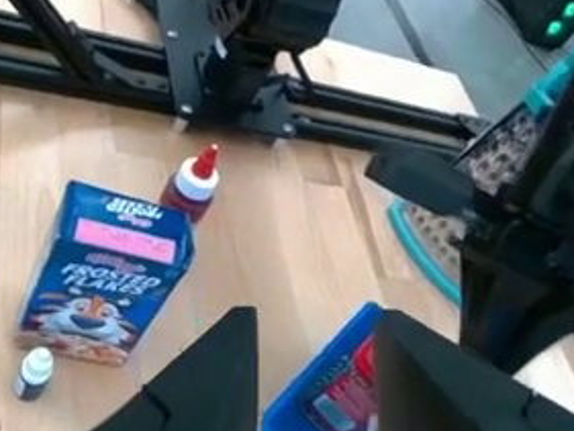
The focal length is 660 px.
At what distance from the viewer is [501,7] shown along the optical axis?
12.271ft

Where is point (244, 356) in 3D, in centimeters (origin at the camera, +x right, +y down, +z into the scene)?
(-0.6, 1.8, 8.6)

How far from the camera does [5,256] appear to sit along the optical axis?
454mm

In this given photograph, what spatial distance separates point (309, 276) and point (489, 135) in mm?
206

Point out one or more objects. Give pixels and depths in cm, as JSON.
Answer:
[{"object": "red packet", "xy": [340, 397], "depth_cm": 45.4}]

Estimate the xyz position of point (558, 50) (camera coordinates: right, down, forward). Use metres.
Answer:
(1.468, -0.895, 3.663)

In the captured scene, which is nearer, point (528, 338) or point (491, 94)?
point (528, 338)

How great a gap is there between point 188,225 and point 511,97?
2960 mm

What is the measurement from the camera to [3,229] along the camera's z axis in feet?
1.53

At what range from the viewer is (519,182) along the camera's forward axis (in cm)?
30.8

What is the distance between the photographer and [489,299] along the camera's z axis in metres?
0.31

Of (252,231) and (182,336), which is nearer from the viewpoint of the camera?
(182,336)

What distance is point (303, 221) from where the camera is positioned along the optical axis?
620mm

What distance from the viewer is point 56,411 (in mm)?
405

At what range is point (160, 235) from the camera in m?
0.37

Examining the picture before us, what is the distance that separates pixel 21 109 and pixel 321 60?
38.3 centimetres

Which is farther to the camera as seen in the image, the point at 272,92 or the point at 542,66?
the point at 542,66

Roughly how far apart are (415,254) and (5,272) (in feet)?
1.25
